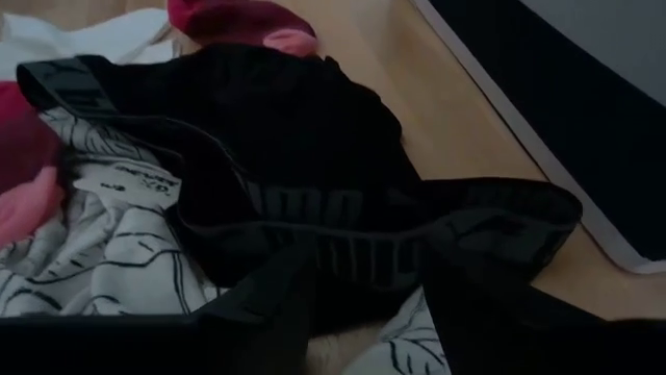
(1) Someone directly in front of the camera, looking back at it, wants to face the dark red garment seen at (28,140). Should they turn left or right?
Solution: Right
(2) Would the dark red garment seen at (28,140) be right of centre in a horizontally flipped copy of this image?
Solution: Yes
